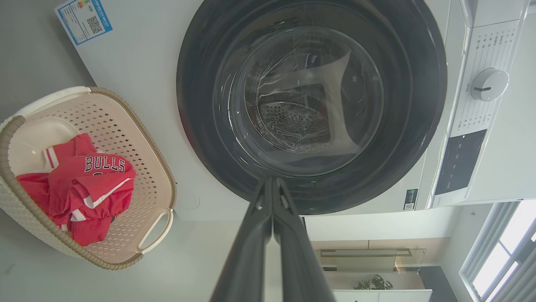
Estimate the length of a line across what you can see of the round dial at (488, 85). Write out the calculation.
Actual size: about 4.5 cm
Edges: (485, 101), (493, 68)
Size in the image = sqrt((493 - 485)^2 + (101 - 68)^2) = 34 px
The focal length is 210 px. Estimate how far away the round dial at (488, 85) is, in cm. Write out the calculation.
Depth = focal length * actual size / size in the image = 210 * 4.5 / 34 = 27.8 cm
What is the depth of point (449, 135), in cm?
31.7
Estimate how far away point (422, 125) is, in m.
0.299
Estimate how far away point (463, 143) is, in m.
0.323
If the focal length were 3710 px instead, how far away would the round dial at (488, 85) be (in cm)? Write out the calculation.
Depth = focal length * actual size / size in the image = 3710 * 4.5 / 34 = 491.0 cm
